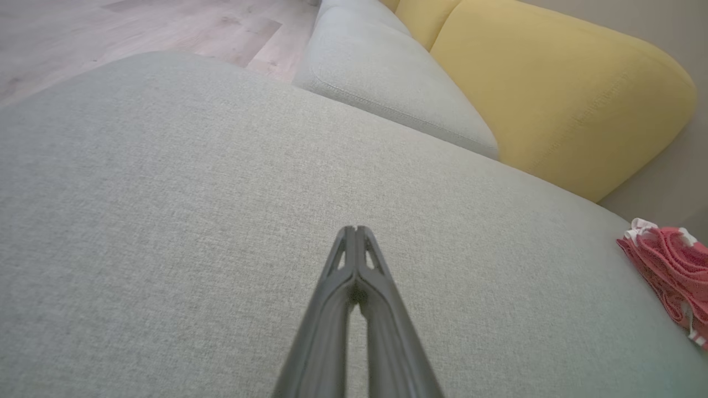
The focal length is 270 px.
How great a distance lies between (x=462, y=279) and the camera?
0.242 metres

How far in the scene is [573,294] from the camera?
0.284 m

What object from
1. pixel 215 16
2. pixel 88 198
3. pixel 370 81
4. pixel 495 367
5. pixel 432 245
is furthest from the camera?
pixel 215 16

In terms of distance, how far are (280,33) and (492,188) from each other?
1.996m

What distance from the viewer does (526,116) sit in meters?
0.721

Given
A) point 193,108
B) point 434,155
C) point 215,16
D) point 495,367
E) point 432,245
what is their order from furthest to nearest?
point 215,16, point 434,155, point 193,108, point 432,245, point 495,367

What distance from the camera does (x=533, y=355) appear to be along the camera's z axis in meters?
0.220

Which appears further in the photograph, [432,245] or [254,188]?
[432,245]

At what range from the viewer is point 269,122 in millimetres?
309

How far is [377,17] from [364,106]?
3.974ft

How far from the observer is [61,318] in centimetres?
13.2

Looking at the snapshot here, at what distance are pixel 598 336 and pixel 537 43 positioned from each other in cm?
83.8

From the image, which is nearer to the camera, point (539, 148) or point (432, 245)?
point (432, 245)

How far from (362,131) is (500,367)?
1.000ft

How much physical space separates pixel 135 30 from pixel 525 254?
1661 millimetres

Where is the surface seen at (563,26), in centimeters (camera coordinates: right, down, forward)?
(58.1, -51.3, 71.7)

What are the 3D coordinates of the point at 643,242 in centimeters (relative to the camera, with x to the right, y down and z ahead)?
(41.5, 4.7, 36.9)

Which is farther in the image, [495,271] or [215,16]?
[215,16]

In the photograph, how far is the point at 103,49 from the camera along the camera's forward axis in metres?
0.948

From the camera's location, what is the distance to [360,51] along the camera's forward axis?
743 millimetres

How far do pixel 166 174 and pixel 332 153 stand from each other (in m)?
0.158

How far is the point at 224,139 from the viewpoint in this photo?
26.0 cm

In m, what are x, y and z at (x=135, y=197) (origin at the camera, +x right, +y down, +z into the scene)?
(-0.155, -0.009, 0.188)
